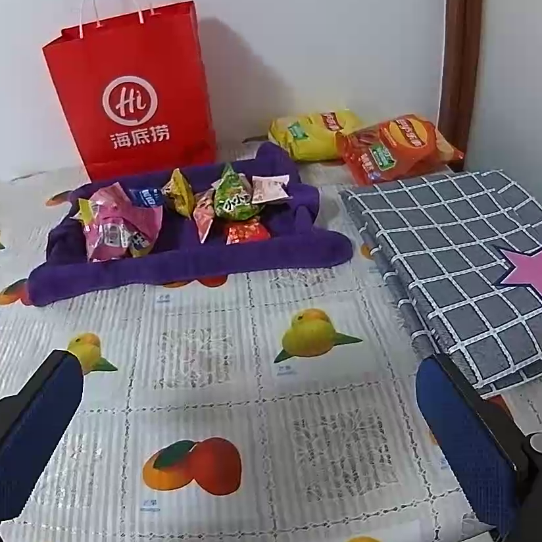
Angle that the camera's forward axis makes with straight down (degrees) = 47°
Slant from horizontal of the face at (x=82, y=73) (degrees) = 85°
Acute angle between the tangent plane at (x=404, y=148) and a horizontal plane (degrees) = 30°
